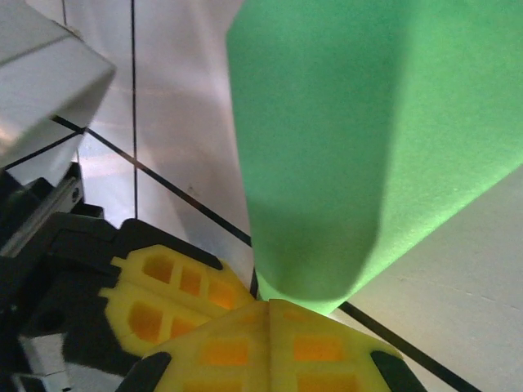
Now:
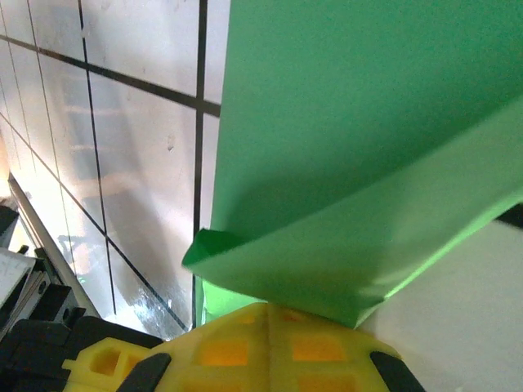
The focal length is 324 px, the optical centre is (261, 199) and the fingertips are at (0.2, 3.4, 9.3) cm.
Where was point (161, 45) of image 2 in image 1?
out of view
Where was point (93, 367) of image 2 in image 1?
[146, 270]
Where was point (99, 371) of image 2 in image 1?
[153, 275]
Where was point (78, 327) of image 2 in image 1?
[125, 227]
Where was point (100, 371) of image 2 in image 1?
[154, 276]
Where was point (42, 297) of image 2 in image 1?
[75, 206]
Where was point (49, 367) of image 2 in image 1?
[96, 259]
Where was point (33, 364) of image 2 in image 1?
[77, 253]
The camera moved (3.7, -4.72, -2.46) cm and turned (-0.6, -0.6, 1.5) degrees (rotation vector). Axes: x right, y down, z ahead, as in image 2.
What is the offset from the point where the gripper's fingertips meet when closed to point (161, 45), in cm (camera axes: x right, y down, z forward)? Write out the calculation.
Match in image 1: out of view, so can't triangulate
Estimated depth ≈ 10.6 cm
Right of the camera = (x − centre x) × depth ÷ focal length = (161 − 261) × 10.6 ÷ 324 = -3.3 cm
Down from the camera = (y − centre y) × depth ÷ focal length = (45 − 199) × 10.6 ÷ 324 = -5.0 cm
From the fingertips = (right, down, depth) − fingertips = (-3.3, -5.0, 10.6) − (0.2, 3.4, 9.3) = (-3.5, -8.4, 1.3) cm
Would the fingertips close on that exact spot? no
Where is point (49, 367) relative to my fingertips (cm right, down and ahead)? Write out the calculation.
Match in image 1: (96, 259)
Lens distortion: small
Corrected for the turn = (96, 259) rotated by (0.6, 0.6, -1.5) degrees = (102, 259)
Disparity in y = 259 − 367 = -108 px
Pixels from centre = 259 − 199 = 60 px
Depth = (focal length × move down − pixels from centre × move ahead) ÷ disparity = (324 × (-4.72) − 60 × (-2.46)) ÷ (-108) = (-1529.28 − (-147.6)) ÷ (-108) = -1381.68 ÷ (-108) = 12.8 cm
Right of the camera = (x − centre x) × depth ÷ focal length = (49 − 261) × 12.8 ÷ 324 = -8.4 cm
Down from the camera = (y − centre y) × depth ÷ focal length = (367 − 199) × 12.8 ÷ 324 = 6.6 cm
From the fingertips = (right, down, depth) − fingertips = (-8.4, 6.6, 12.8) − (0.2, 3.4, 9.3) = (-8.6, 3.2, 3.5) cm
Would the fingertips close on that exact spot? no
